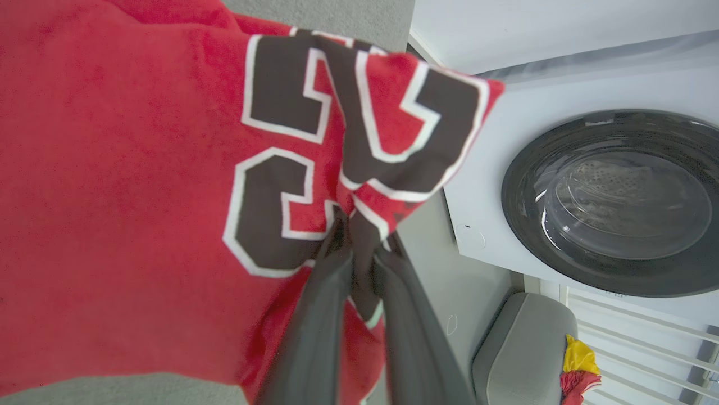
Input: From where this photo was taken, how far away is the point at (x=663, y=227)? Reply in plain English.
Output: That's 51.5 centimetres.
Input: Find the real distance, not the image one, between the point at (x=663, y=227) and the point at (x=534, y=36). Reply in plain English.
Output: Close to 46.7 centimetres.
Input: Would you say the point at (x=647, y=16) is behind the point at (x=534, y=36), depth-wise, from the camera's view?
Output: No.
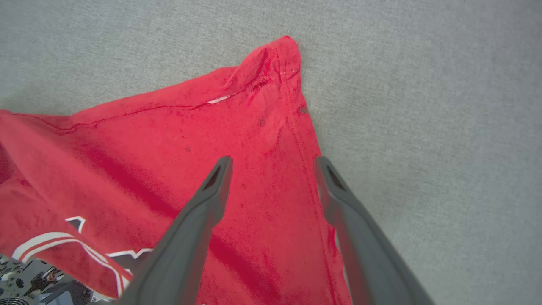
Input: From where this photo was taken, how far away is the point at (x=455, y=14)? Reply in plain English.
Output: That's 18.6 centimetres.
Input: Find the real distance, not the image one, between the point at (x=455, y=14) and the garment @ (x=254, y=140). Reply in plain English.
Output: Close to 22.6 centimetres.
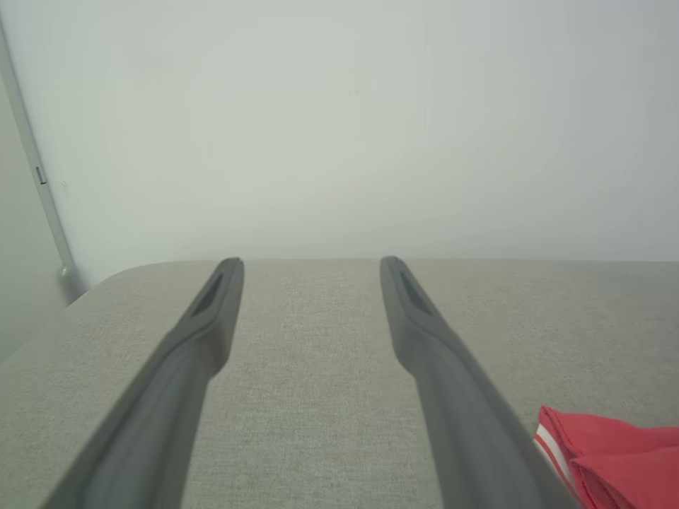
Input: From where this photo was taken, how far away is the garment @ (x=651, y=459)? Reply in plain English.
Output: That's 21.9 centimetres.
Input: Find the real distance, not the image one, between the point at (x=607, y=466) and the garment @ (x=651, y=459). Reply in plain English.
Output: Close to 3.3 centimetres.
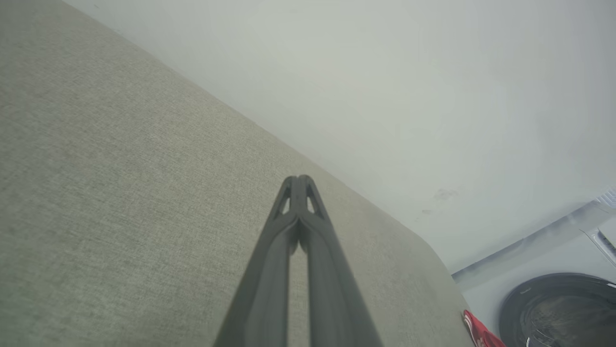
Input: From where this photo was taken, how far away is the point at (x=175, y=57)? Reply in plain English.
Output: That's 54.8 centimetres.
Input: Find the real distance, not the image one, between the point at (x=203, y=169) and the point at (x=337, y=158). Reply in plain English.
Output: Close to 50.4 centimetres.
